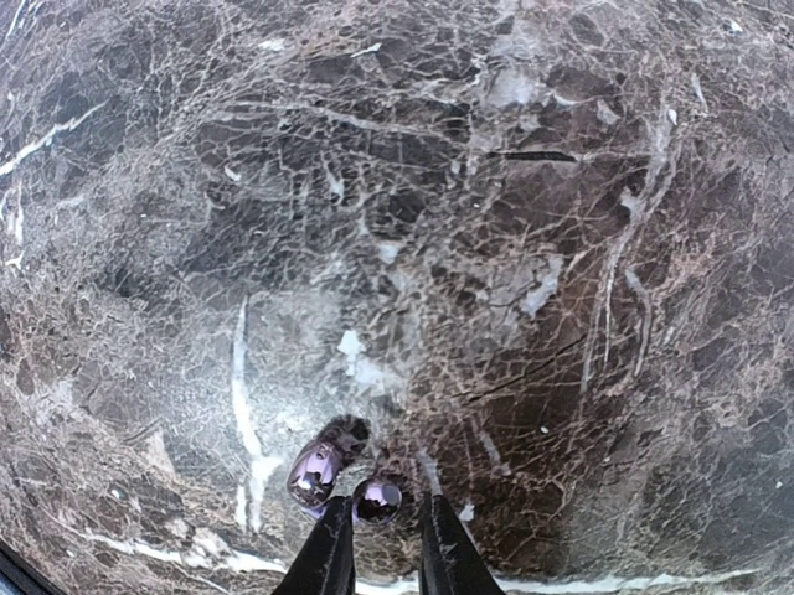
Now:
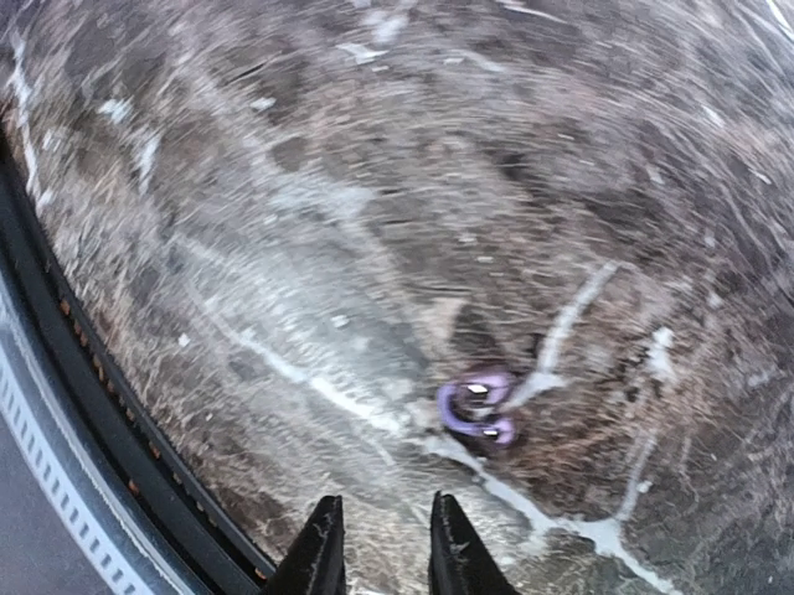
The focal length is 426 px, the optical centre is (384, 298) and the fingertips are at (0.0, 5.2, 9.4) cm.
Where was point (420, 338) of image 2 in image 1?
[161, 479]
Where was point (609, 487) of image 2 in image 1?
[420, 534]
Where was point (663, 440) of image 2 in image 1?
[445, 455]
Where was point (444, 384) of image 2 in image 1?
[202, 509]
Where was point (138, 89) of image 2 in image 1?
out of view
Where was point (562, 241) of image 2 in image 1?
[189, 322]
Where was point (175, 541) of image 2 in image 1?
out of view
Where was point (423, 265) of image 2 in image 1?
[124, 418]
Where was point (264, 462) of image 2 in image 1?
out of view
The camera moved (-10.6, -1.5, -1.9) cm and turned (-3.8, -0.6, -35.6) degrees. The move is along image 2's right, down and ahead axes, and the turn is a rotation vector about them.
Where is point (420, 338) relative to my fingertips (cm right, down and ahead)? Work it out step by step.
Same point in image 1: (161, 479)
Lens distortion: too large to triangulate
Estimated depth ≈ 14.4 cm
Right of the camera = (x − centre x) × depth ÷ focal length = (420 − 384) × 14.4 ÷ 426 = 1.2 cm
Down from the camera = (y − centre y) × depth ÷ focal length = (338 − 298) × 14.4 ÷ 426 = 1.4 cm
Offset = (right, down, depth) − fingertips = (1.2, 1.4, 14.4) − (0.0, 5.2, 9.4) = (1.2, -3.8, 5.0) cm
Would the fingertips close on that exact spot? no
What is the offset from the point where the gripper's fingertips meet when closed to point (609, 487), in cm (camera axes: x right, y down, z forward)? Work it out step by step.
Same point in image 1: (420, 534)
Lens distortion: too large to triangulate
Estimated depth ≈ 12.7 cm
Right of the camera ≈ 8.0 cm
Down from the camera ≈ 6.7 cm
Offset = (right, down, depth) − fingertips = (8.0, 6.7, 12.7) − (0.0, 5.2, 9.4) = (8.0, 1.5, 3.3) cm
Would the fingertips close on that exact spot? no
